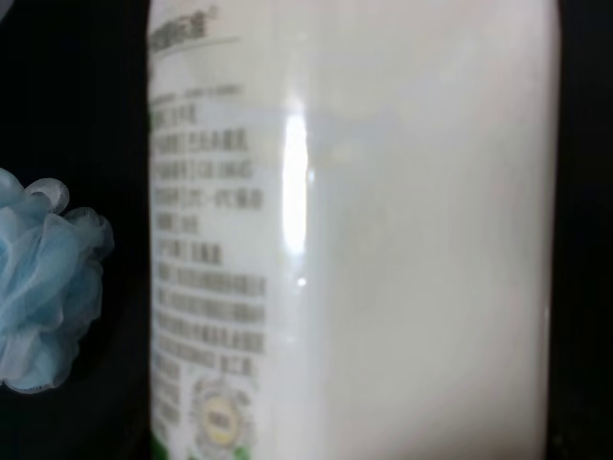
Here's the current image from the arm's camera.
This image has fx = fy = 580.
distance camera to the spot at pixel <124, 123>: 0.452 meters.
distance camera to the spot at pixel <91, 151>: 0.446 meters.
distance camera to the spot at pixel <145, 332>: 0.387 meters.
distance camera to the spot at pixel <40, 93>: 0.473 meters.
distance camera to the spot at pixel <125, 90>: 0.464 meters.
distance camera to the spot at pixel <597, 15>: 0.409 meters.
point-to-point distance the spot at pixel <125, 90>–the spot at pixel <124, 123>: 0.030 meters.
